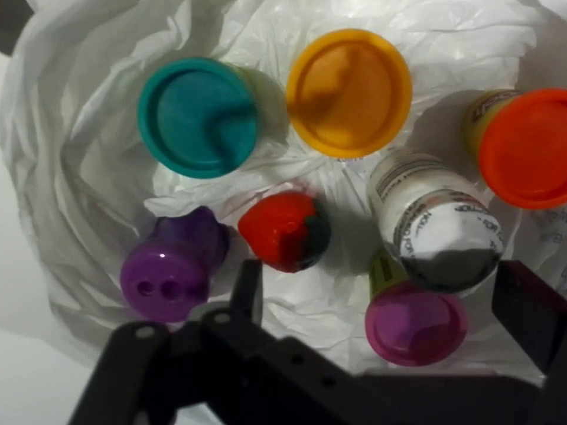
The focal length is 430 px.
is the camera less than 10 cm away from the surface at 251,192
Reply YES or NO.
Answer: NO
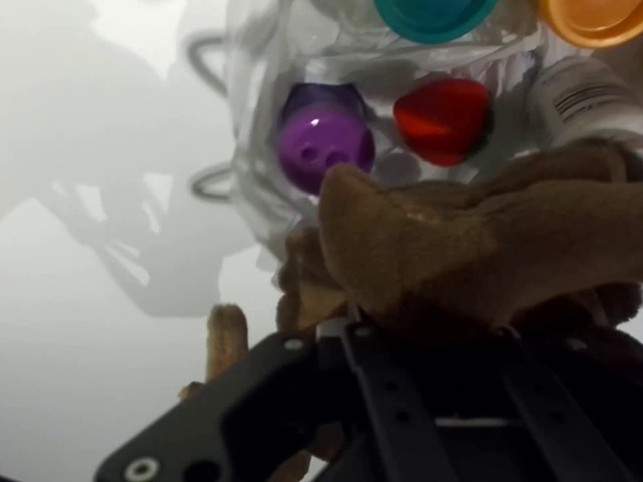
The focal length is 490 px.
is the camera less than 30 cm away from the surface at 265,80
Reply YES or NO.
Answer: YES
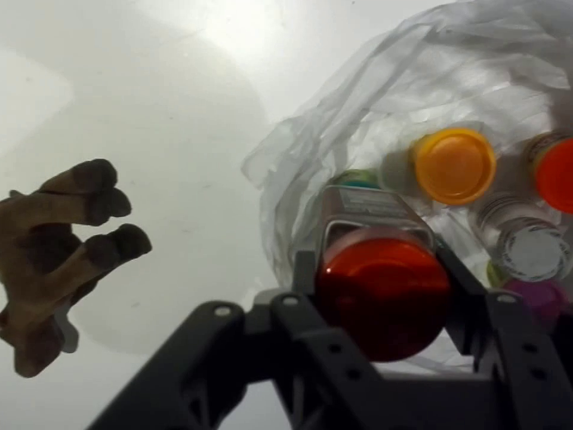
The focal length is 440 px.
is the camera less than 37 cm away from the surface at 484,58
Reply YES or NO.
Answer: YES
